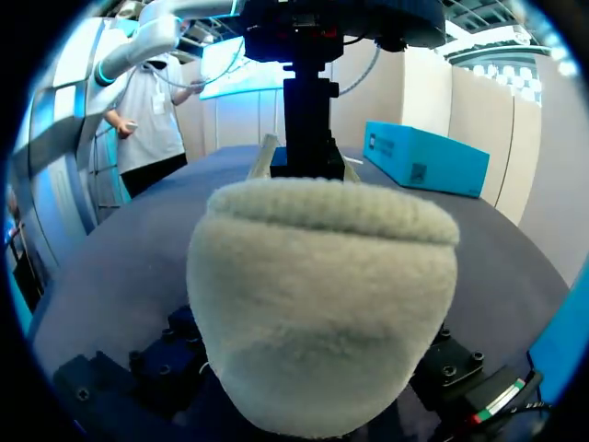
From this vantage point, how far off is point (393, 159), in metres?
approx. 0.434 metres
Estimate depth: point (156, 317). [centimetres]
approx. 11.3 centimetres
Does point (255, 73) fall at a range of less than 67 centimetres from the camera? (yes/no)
no
